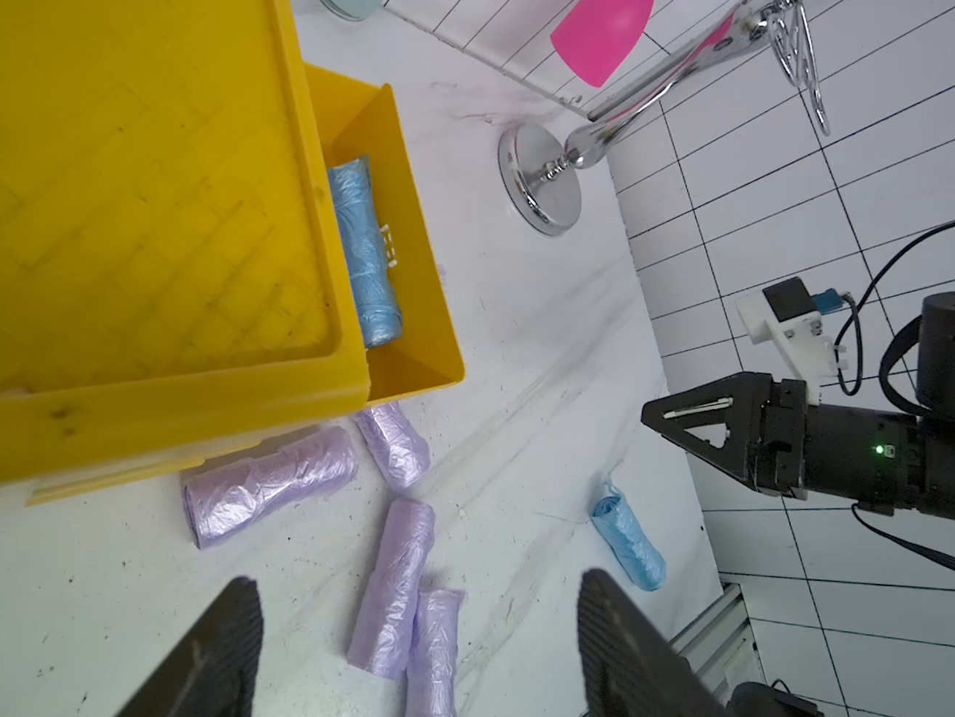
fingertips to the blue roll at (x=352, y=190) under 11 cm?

nope

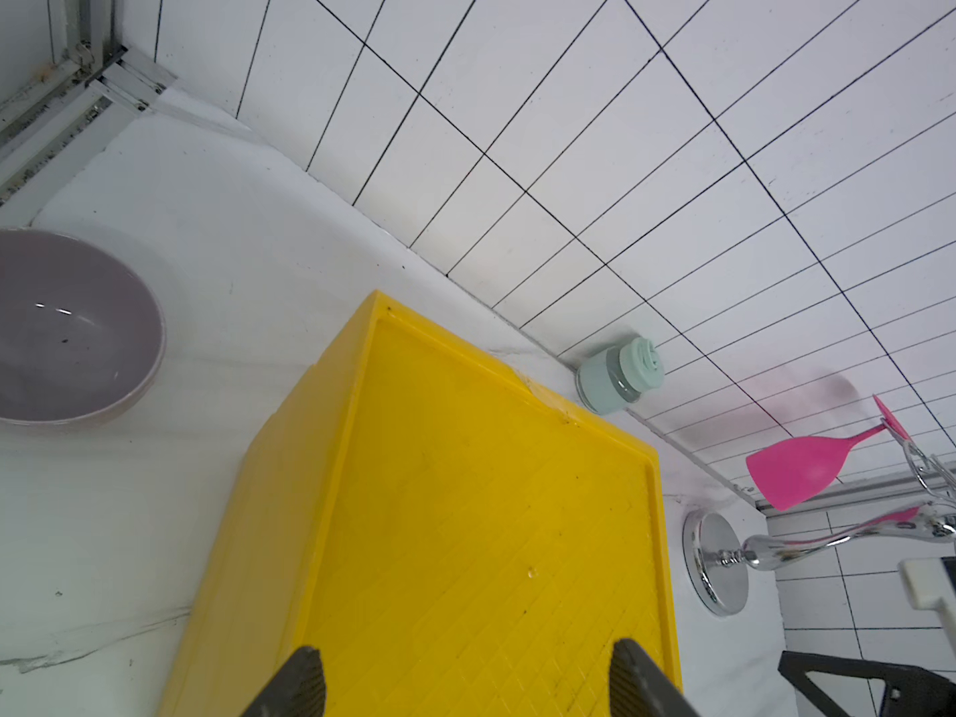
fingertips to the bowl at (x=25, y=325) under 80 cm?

yep

